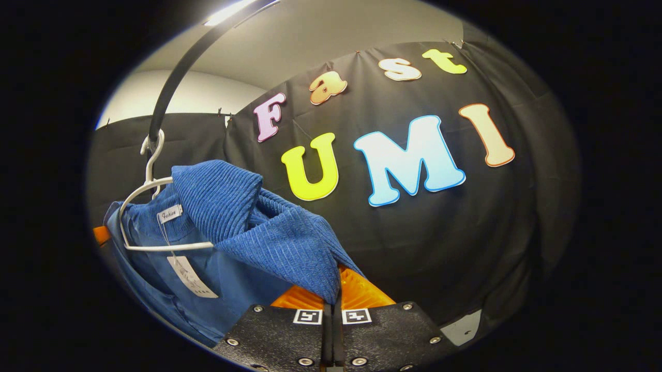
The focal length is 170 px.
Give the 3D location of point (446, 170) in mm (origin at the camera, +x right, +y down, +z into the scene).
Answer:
(393, -76, 472)

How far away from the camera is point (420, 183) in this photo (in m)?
0.514

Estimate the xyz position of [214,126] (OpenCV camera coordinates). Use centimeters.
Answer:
(-97.3, -58.9, 100.1)

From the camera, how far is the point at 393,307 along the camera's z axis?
6.2 cm

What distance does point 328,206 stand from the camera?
70.1 cm

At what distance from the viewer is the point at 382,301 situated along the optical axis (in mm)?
75

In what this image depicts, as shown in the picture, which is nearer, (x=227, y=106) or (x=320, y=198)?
(x=320, y=198)

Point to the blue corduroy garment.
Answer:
(248, 227)

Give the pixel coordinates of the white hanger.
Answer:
(128, 202)

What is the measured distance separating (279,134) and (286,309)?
97.7 cm

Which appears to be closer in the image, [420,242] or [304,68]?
[420,242]

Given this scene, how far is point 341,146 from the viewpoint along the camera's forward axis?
689 millimetres

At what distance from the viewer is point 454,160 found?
0.462 m

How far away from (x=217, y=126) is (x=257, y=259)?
1.458 m

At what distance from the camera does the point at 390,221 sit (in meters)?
0.555

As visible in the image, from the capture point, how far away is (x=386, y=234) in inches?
21.86

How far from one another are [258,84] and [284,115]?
190.6 centimetres

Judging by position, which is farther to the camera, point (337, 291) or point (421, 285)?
point (421, 285)

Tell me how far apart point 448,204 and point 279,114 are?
1.015 meters
